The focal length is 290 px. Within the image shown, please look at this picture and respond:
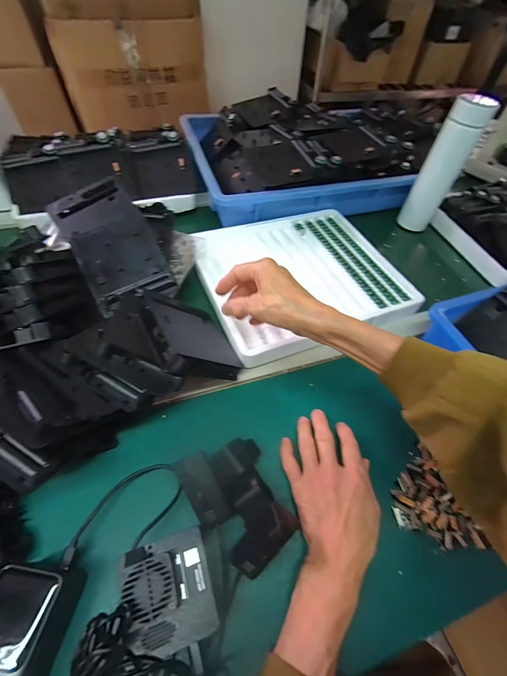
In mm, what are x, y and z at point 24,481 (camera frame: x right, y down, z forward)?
(-187, 118, 243)

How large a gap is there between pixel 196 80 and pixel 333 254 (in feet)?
5.454

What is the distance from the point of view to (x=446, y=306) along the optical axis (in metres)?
0.402

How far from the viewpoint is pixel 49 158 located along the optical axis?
1.876 ft

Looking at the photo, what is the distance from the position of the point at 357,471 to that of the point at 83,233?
480 mm

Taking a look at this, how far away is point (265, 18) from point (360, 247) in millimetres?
1738

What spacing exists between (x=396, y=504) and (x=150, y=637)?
0.259 metres

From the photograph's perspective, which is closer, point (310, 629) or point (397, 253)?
point (310, 629)

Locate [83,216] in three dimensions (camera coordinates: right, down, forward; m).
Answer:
(-0.253, -0.180, 0.459)

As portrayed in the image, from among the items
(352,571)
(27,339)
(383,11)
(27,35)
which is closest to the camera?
(352,571)

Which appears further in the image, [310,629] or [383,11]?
[383,11]

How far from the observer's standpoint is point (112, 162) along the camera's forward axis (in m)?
0.587

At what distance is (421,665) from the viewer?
336mm

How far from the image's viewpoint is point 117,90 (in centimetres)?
146.2

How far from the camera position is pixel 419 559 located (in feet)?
0.957

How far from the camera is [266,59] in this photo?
165.3cm

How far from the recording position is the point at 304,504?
29.2cm

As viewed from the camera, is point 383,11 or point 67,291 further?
point 383,11

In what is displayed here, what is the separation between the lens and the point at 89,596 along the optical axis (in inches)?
10.53

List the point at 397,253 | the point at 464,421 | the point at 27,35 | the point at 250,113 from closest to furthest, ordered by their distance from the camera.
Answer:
the point at 464,421 → the point at 397,253 → the point at 250,113 → the point at 27,35

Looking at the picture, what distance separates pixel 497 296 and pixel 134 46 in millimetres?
1798

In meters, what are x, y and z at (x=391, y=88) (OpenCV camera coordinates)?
(0.945, -1.691, 2.032)

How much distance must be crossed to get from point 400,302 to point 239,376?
295mm
